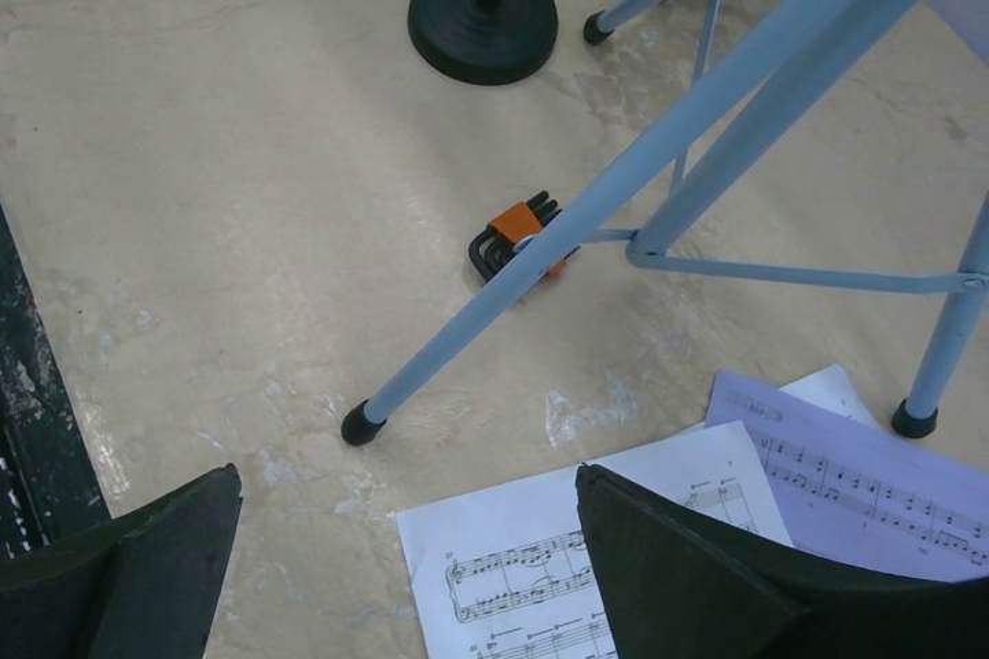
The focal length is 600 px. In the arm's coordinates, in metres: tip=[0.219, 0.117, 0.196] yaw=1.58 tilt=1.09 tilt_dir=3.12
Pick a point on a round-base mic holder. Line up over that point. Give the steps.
Round-base mic holder: pixel (485, 40)
Spot straight below the gripper: (387, 524)
Gap right in the picture ≈ 0.066 m
Gap up in the picture ≈ 0.321 m
Picture right, in the arm's axes = (cos(yaw), sin(yaw)) = (cos(1.58), sin(1.58)) = (-0.009, 1.000)
Picture up, in the arm's axes = (-sin(yaw), cos(yaw)) = (-1.000, -0.009)
Move = gap right × picture right + gap up × picture up = 0.066 × (-0.009, 1.000) + 0.321 × (-1.000, -0.009) = (-0.322, 0.063) m
Target = tip + move = (0.219, 0.117) + (-0.322, 0.063) = (-0.103, 0.180) m
Distance to move = √((-0.322)² + 0.063²) = 0.328 m
Already lined up (within 0.02 m)? 0.328 ≥ 0.02, so no
